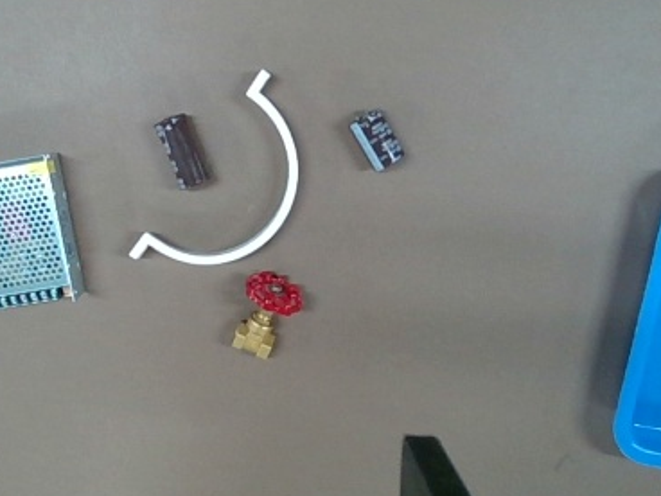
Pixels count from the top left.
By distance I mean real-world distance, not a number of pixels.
The spot at [167, 42] and the spot at [58, 187] are 15.8cm apart.
The spot at [126, 35] appears at a camera distance of 57.9cm.
The depth of the spot at [58, 187] is 57.7cm.
The distance between the lens and the spot at [110, 331] is 62.5cm.
The spot at [554, 169] appears at a camera distance of 63.6cm.
